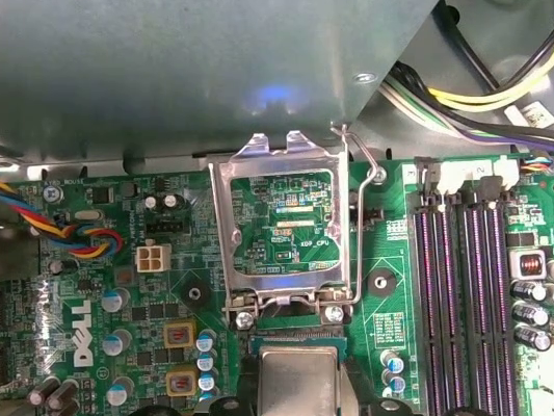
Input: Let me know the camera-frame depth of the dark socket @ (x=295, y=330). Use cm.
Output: About 16.1 cm
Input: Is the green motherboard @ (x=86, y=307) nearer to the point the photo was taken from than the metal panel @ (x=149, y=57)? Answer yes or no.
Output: No
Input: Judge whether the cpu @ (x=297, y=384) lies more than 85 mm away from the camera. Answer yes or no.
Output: Yes
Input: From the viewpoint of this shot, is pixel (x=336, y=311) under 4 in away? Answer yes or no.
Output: No
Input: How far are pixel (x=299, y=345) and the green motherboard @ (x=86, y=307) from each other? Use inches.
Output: About 3.4 in
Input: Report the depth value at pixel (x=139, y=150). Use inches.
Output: About 6.3 in
